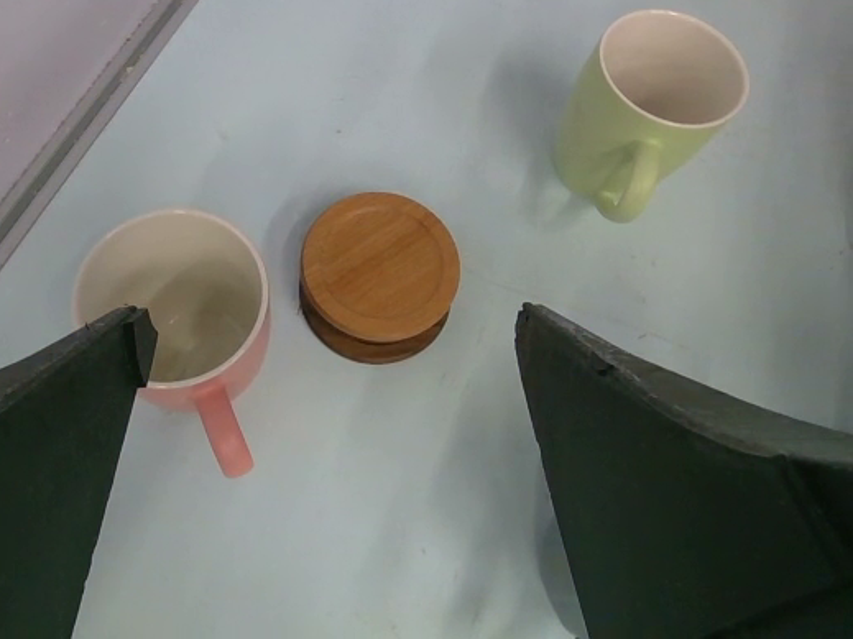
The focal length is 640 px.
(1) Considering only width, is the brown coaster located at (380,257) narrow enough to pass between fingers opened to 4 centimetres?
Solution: no
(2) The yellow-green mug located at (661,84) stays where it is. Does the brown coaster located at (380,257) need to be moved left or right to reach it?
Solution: right
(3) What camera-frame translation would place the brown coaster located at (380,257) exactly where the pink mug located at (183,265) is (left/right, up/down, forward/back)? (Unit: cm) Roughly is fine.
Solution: 10 centimetres left, 0 centimetres down and 4 centimetres back
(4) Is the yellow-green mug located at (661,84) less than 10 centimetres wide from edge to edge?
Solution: yes
